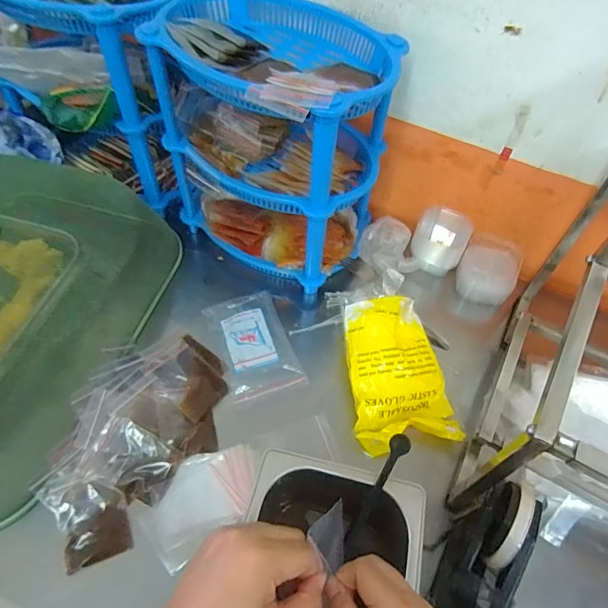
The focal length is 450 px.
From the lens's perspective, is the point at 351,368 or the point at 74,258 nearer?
the point at 351,368

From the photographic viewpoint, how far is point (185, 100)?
25.02 inches

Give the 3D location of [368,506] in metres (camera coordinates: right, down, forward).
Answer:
(0.064, 0.195, 0.443)

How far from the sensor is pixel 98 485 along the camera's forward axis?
0.514 metres

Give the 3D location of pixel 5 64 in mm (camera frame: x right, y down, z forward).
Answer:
(-393, -318, 612)

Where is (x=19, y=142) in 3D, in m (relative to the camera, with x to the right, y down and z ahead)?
(-0.433, -0.248, 0.710)

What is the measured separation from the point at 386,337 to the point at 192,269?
356 millimetres

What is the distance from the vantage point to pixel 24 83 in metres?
0.634

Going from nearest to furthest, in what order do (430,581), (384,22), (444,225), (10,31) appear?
(430,581) → (384,22) → (444,225) → (10,31)

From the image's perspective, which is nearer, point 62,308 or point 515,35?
point 515,35

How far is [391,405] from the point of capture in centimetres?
55.5

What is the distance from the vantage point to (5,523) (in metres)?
0.498

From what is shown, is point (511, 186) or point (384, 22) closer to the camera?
point (384, 22)

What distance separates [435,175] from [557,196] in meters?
0.169

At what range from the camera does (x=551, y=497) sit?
1.681 feet

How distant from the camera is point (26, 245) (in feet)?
2.120

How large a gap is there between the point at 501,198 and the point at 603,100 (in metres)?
0.176

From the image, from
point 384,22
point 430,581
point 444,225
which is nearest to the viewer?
point 430,581

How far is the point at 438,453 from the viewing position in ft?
1.878

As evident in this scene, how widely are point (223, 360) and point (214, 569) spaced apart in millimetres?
339

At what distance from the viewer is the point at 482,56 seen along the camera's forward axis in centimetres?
51.2

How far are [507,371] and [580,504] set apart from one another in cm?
16.2

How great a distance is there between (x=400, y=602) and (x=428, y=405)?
30.6 cm
